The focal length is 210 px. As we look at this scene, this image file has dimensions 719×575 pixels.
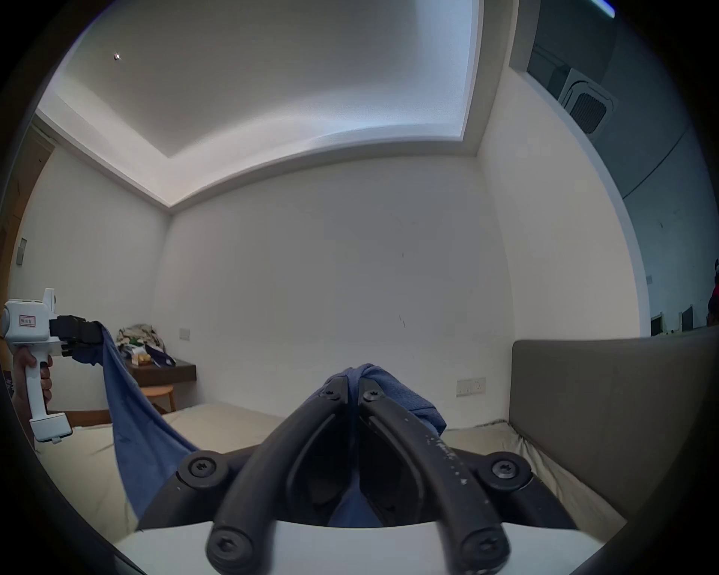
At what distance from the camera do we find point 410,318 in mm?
1152

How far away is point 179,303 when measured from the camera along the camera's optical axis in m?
1.525

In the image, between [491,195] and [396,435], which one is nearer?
[396,435]

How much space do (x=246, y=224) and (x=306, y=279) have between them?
0.769 metres

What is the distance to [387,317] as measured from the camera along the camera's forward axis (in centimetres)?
117.8

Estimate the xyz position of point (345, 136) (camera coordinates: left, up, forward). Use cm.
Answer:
(11.2, 118.9, 138.6)

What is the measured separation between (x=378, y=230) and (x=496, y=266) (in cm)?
76.8

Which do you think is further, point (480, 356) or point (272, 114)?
point (272, 114)

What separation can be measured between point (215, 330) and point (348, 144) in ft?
5.633

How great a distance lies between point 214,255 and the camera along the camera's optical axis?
5.019 feet

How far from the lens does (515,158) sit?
2.629 ft

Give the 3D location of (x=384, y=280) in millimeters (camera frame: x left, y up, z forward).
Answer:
(-142, 46, 1224)

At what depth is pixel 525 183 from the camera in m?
0.786

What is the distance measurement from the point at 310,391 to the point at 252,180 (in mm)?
1762

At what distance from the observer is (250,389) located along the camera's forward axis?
1237 millimetres

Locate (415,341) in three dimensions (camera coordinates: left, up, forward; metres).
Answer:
(-0.307, -0.294, 1.122)

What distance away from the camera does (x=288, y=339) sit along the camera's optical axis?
1.256m

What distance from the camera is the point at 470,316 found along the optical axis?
1.089 meters

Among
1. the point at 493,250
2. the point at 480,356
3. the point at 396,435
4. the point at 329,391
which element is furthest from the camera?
the point at 493,250

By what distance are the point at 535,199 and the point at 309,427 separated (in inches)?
46.74

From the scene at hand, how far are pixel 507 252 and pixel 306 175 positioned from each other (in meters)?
1.553

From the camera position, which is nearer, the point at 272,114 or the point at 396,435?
the point at 396,435

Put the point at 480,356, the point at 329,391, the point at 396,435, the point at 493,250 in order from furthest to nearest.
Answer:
the point at 493,250 → the point at 480,356 → the point at 329,391 → the point at 396,435
